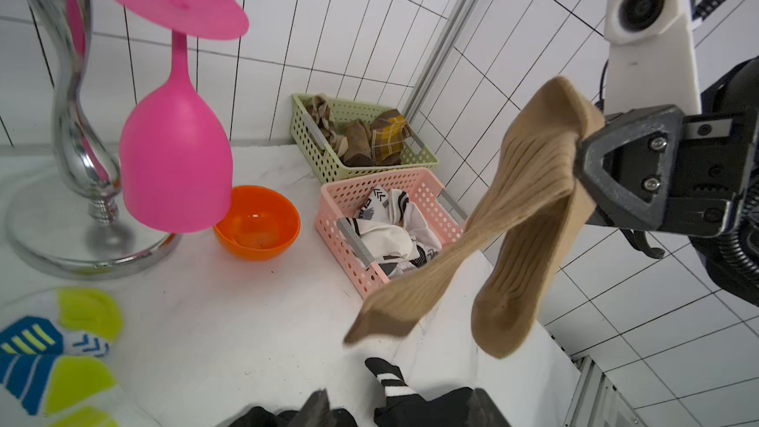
Is the black socks at (427, 420) to the gripper's left or to its right?
Right.
Robot self-check: advance 22 centimeters in gripper direction; still short of the black socks at (427, 420)? Reply YES or NO.
NO.
Relative to the hand, does the tan sock at (531, 201) fall on the left or right?
Right.
